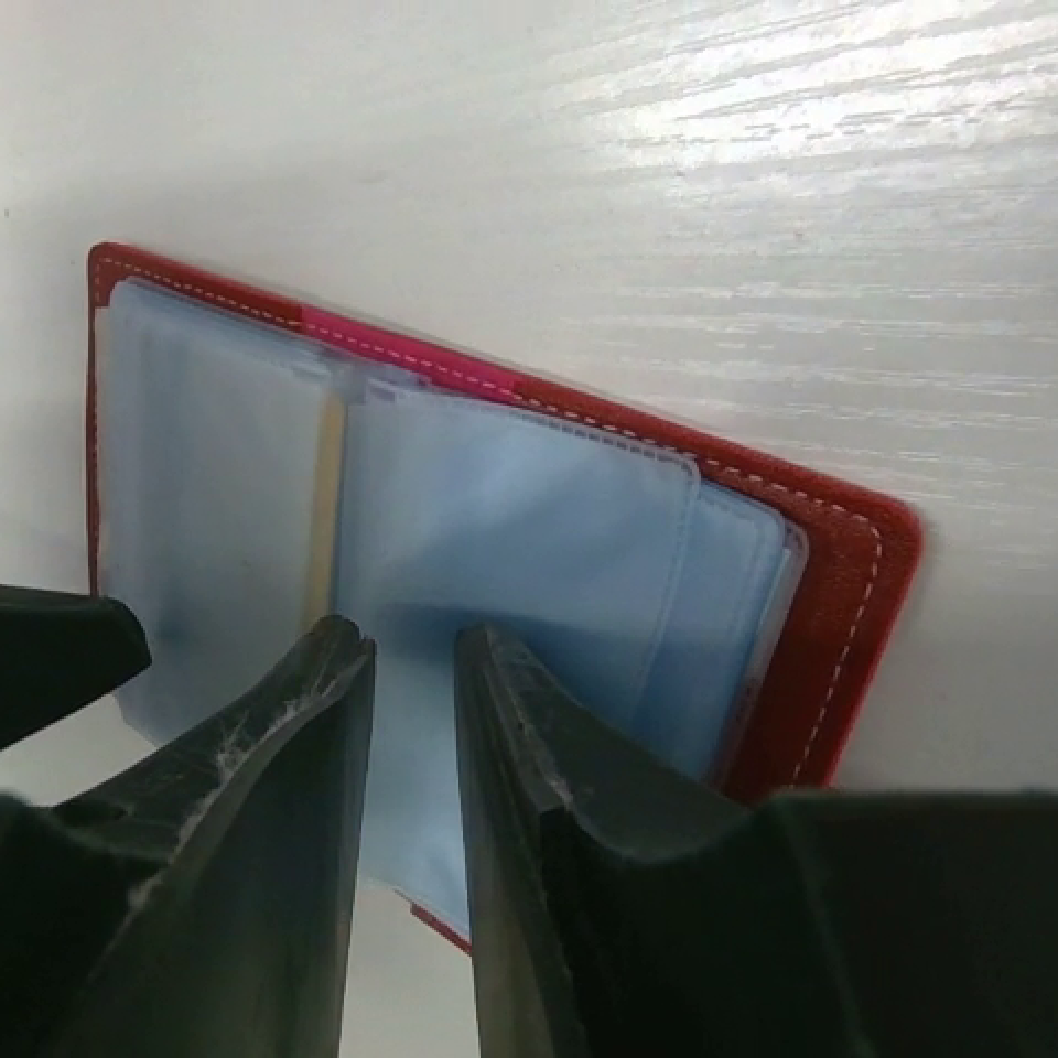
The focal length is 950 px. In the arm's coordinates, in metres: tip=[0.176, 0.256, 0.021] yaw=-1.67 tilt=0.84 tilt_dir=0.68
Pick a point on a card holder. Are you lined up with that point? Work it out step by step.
Card holder: at (538, 552)
Where the gripper would land if lowered vertically: (445, 624)
Offset right in the image ~ 0.017 m
Offset up in the image ~ 0.016 m
Image right, in the arm's axes = (cos(yaw), sin(yaw)) = (cos(-1.67), sin(-1.67)) = (-0.099, -0.995)
Image up, in the arm's axes = (-sin(yaw), cos(yaw)) = (0.995, -0.099)
Move = offset right * image right + offset up * image up = 0.017 * (-0.099, -0.995) + 0.016 * (0.995, -0.099) = (0.014, -0.018) m
Goal = tip + move = (0.176, 0.256) + (0.014, -0.018) = (0.190, 0.238) m
Length of the move = sqrt(0.014**2 + (-0.018)**2) = 0.023 m
Lined up (within 0.02 m)? 0.023 >= 0.02, so no
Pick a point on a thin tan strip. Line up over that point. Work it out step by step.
Thin tan strip: at (325, 508)
Where the gripper would land if lowered vertically: (445, 624)
Offset right in the image ~ -0.026 m
Offset up in the image ~ 0.015 m
Image right, in the arm's axes = (cos(yaw), sin(yaw)) = (cos(-1.67), sin(-1.67)) = (-0.099, -0.995)
Image up, in the arm's axes = (-sin(yaw), cos(yaw)) = (0.995, -0.099)
Move = offset right * image right + offset up * image up = -0.026 * (-0.099, -0.995) + 0.015 * (0.995, -0.099) = (0.017, 0.024) m
Goal = tip + move = (0.176, 0.256) + (0.017, 0.024) = (0.193, 0.280) m
Length of the move = sqrt(0.017**2 + 0.024**2) = 0.029 m
Lined up to begin with (within 0.02 m)? 0.029 >= 0.02, so no
